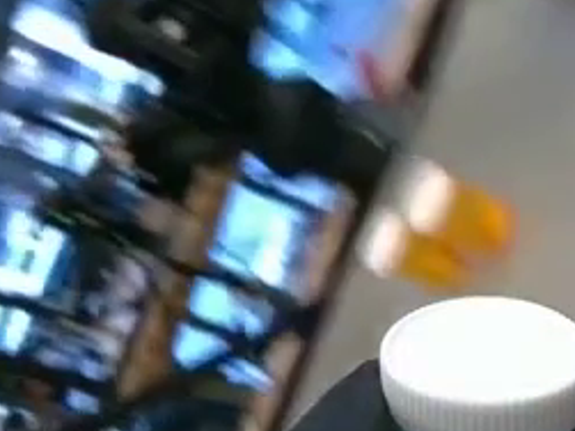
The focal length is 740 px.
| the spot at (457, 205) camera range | 0.505 metres |
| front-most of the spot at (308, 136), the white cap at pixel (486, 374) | the white cap at pixel (486, 374) |
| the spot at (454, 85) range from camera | 0.728 metres |
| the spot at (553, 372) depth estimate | 0.084 metres |
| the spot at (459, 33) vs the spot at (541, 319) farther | the spot at (459, 33) |
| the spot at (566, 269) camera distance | 0.444 metres |
